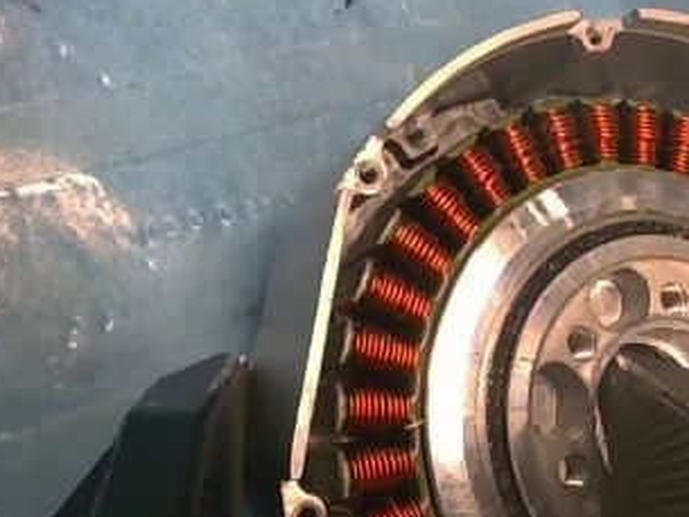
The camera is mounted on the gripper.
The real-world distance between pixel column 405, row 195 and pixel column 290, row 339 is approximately 2.2 cm.
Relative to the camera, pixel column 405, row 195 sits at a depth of 10.4 cm.
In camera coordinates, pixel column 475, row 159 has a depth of 10.5 cm.
